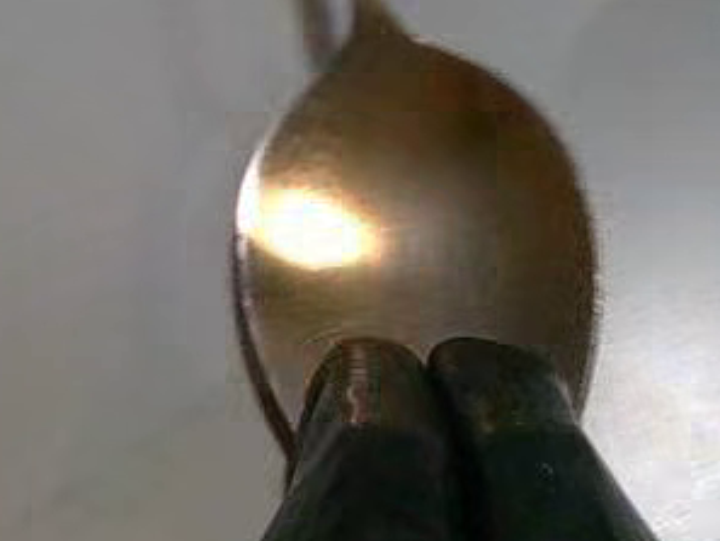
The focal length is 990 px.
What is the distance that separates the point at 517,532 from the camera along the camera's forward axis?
2.55 inches

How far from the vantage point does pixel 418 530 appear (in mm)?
65

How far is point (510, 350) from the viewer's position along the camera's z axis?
93mm

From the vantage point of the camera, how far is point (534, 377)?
0.09 meters

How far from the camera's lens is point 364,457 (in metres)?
0.07

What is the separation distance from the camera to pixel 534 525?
65 millimetres

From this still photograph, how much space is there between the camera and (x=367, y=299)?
110 millimetres

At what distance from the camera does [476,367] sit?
0.09 metres
